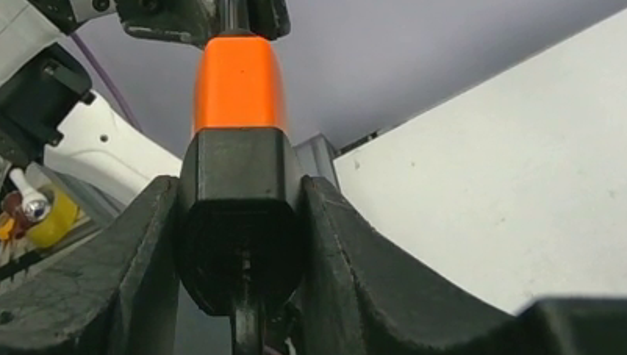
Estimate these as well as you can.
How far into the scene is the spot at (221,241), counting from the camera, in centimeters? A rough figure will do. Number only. 12
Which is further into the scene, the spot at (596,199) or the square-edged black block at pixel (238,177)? spot at (596,199)
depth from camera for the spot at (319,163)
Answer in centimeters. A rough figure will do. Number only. 85
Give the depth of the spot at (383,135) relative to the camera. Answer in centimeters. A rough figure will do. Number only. 84
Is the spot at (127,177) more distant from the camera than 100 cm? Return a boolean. False
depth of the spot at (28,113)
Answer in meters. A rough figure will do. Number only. 0.52
